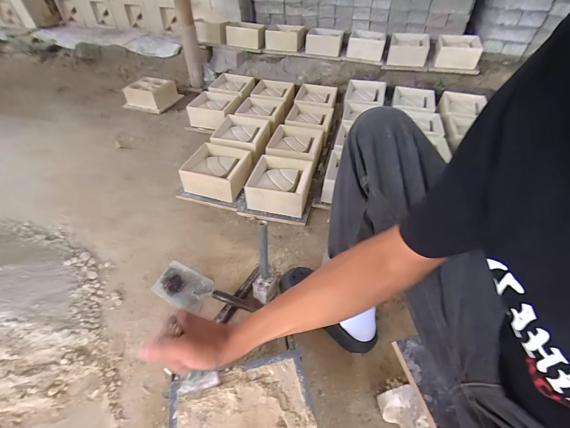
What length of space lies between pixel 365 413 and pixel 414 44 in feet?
6.48

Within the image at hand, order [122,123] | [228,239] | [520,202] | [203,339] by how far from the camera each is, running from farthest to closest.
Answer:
1. [122,123]
2. [228,239]
3. [203,339]
4. [520,202]

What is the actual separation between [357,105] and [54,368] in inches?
61.29

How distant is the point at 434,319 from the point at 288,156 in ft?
2.59

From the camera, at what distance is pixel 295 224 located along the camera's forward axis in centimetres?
95.3

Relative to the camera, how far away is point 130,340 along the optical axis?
0.67 m

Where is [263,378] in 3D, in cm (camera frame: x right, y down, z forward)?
(-3.9, 29.3, 48.0)

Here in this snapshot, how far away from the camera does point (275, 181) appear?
0.96 metres

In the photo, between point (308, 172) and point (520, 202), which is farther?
point (308, 172)

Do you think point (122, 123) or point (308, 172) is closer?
point (308, 172)

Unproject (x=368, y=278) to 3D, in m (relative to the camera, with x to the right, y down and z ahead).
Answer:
(0.107, 0.083, 0.347)

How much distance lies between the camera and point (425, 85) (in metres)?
1.60

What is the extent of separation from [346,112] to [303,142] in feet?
1.35

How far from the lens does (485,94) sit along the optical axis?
1.55 m

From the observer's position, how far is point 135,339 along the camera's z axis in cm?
66.8

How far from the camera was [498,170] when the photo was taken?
0.731 feet

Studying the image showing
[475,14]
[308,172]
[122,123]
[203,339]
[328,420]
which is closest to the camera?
[203,339]

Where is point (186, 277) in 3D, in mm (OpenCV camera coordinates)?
(-272, 174, 747)

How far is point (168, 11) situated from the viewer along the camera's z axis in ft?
5.78

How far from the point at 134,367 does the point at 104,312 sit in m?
0.19

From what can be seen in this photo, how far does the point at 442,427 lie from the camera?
0.42 m

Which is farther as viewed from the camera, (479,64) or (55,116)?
(479,64)

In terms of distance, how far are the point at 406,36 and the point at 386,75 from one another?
404 mm
